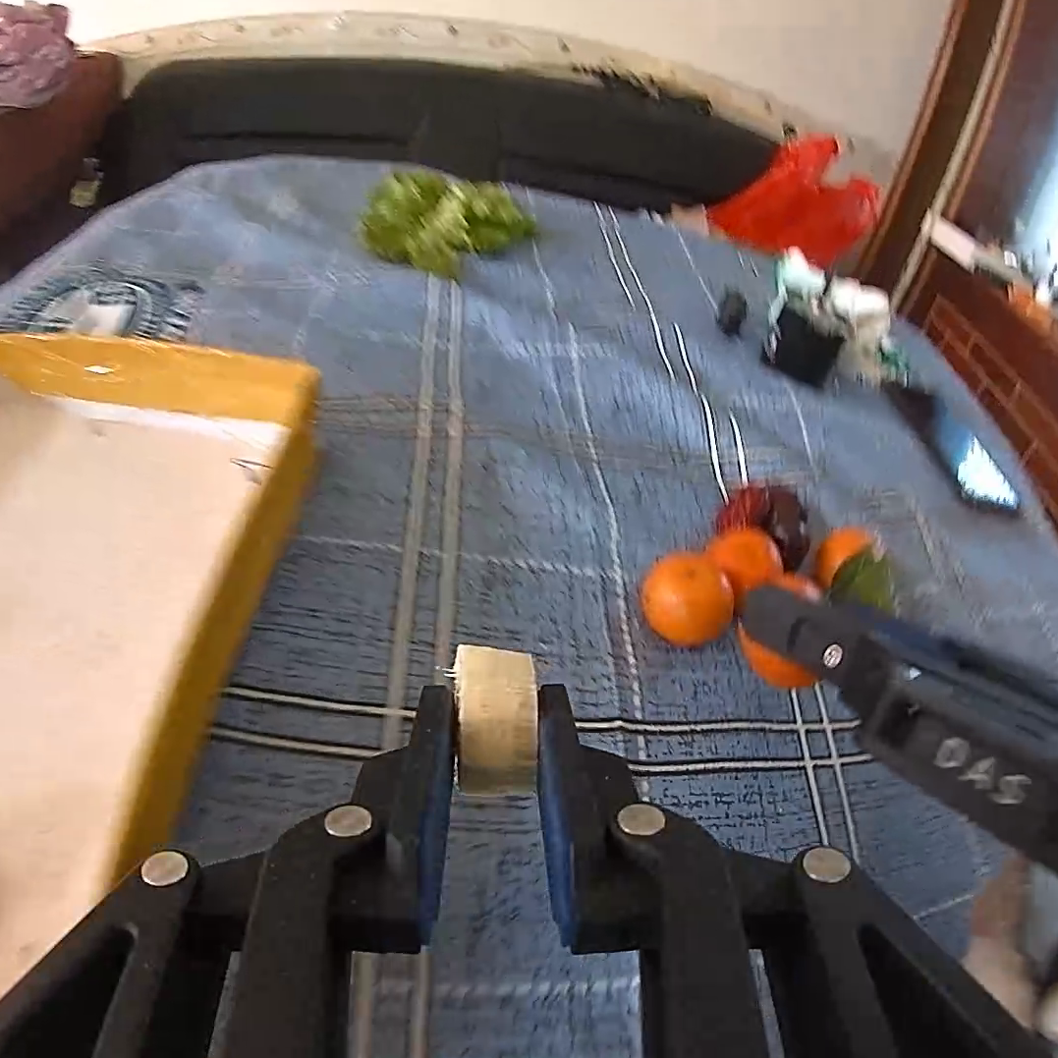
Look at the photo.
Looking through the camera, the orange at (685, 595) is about 21.3cm away.
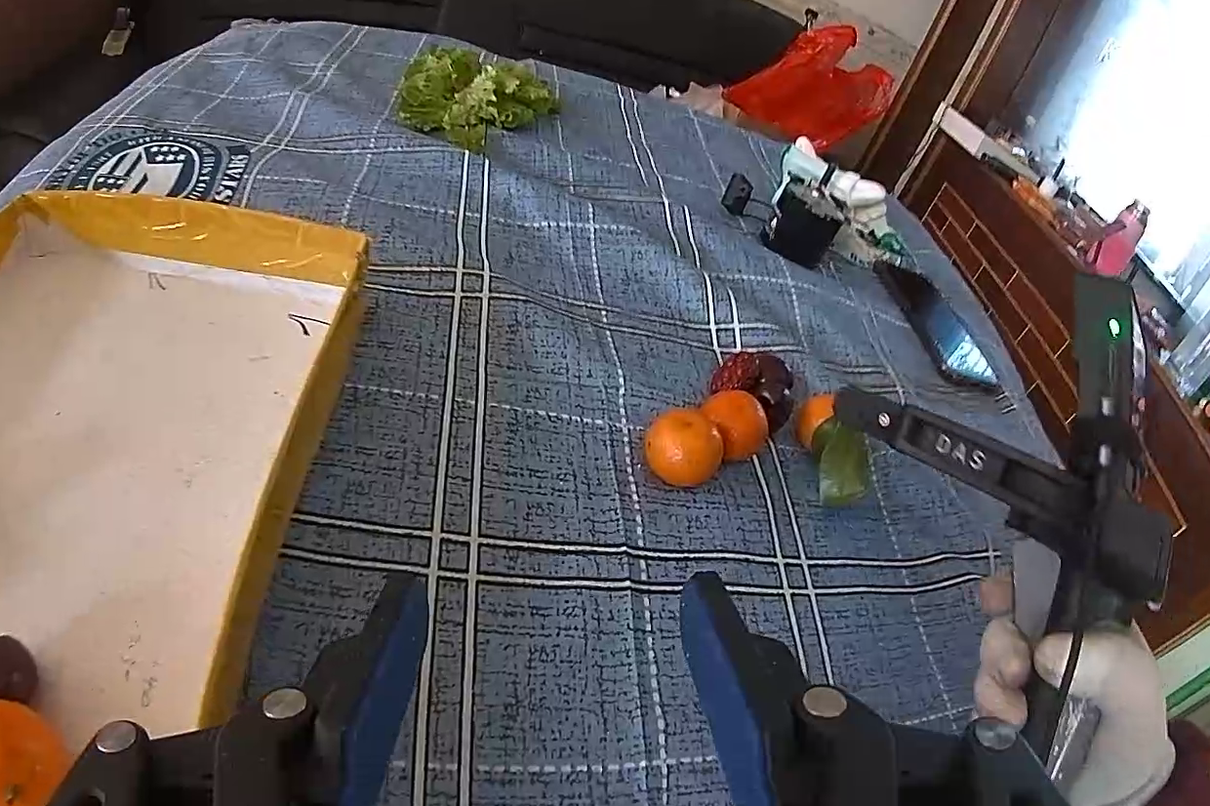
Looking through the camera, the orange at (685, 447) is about 25.7cm away.
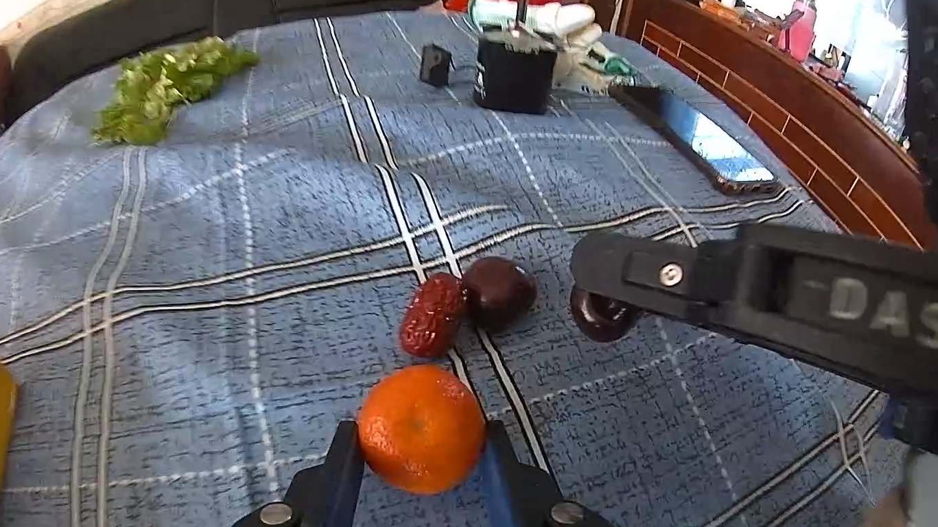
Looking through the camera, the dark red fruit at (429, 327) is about 14.0cm away.
